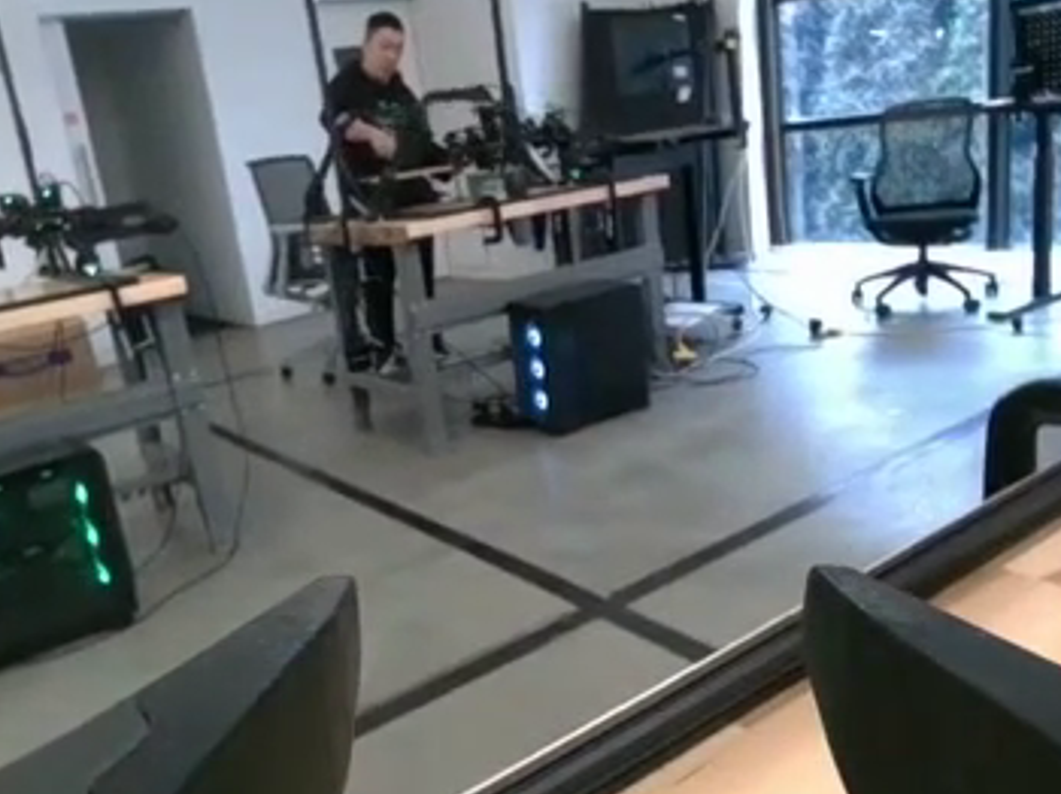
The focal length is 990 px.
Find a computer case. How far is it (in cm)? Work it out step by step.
Position in the image: (580, 328)
Edge pixels: (576, 287), (591, 423)
Size in the image = √((591 − 576)² + (423 − 287)²) = 137 px
Actual size ≈ 49.8 cm
Distance = focal length × actual size / size in the image = 990 × 49.8 / 137 = 359.9 cm
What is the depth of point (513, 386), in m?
3.890
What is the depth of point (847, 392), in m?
3.602
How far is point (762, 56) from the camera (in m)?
5.377
